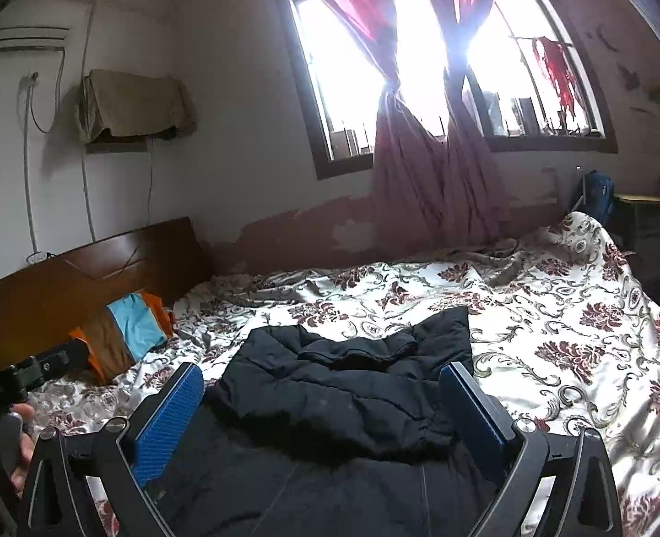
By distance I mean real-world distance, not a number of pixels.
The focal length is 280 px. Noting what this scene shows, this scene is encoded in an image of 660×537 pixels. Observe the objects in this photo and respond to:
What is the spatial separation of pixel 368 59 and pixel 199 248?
4.629 ft

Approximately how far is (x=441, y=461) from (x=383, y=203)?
113.7 cm

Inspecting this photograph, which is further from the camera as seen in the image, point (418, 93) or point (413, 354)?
point (418, 93)

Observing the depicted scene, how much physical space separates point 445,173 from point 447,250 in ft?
1.120

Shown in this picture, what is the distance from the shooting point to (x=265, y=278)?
1289 mm

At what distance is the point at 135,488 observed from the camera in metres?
0.038

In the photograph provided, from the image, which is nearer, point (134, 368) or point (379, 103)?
point (134, 368)

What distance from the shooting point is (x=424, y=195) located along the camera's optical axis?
1.170 metres

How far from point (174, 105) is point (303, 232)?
3.771 ft

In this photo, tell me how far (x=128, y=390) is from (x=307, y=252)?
106.1 cm

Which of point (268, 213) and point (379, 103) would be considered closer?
point (379, 103)

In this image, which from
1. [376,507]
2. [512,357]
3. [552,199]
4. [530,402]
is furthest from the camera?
[552,199]

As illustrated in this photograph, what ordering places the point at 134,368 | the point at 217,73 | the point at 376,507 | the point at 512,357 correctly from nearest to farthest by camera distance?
1. the point at 376,507
2. the point at 512,357
3. the point at 134,368
4. the point at 217,73

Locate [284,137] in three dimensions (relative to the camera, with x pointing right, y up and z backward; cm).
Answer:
(-22.9, 67.6, -132.2)

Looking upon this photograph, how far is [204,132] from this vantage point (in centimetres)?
141.6

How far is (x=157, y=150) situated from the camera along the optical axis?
4.453 feet

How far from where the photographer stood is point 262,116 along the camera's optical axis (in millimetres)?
1316

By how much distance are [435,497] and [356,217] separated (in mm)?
1239

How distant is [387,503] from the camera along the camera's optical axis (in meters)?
0.209

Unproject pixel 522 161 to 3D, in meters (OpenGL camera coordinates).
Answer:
(0.906, 0.516, -1.026)

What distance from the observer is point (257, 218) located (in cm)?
148.6

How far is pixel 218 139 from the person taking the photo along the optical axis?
1.408 metres

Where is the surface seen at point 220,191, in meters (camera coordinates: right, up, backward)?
(-0.625, 0.451, -1.494)
